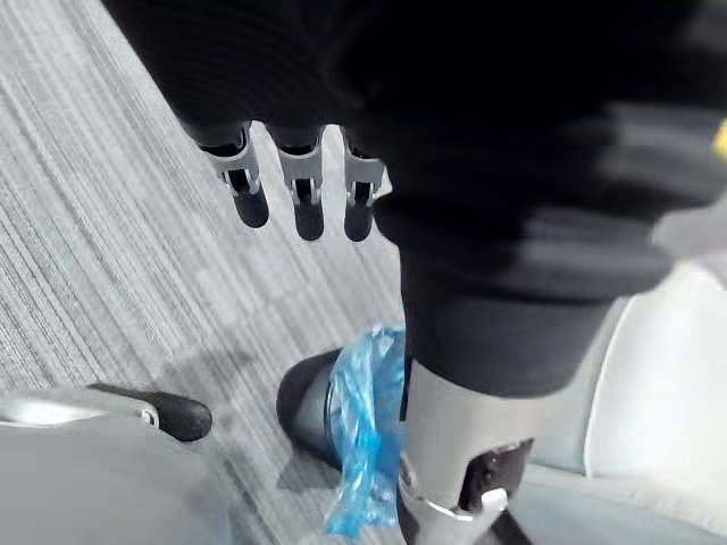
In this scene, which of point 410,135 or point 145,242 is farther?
point 145,242

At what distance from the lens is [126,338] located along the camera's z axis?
0.50 m

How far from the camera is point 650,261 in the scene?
63 millimetres

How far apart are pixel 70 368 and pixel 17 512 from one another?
0.41m

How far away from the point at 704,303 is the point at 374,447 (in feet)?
2.22

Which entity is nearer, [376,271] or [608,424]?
[608,424]

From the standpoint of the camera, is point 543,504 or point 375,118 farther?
point 543,504

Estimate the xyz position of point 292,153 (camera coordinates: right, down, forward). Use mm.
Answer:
(-33, -52, 140)

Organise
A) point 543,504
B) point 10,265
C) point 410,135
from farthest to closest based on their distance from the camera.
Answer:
point 543,504, point 10,265, point 410,135

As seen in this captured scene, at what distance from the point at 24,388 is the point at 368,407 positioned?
45.1cm

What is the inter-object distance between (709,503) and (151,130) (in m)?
0.94

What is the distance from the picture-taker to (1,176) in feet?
1.55

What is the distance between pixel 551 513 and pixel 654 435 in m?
0.25

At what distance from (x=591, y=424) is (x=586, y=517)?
151 mm

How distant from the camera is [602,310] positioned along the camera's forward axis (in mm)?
71

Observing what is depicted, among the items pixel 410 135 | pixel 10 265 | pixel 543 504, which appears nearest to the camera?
pixel 410 135

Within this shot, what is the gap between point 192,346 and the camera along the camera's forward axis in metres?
0.54

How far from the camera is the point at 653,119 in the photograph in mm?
48

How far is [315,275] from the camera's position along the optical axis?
65.6cm

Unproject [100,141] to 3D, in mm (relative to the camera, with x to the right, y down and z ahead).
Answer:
(-424, -221, 536)

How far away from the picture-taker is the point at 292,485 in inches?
22.50

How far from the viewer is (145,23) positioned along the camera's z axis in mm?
62

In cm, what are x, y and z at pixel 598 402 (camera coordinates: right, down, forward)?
(36.7, 19.5, 55.9)
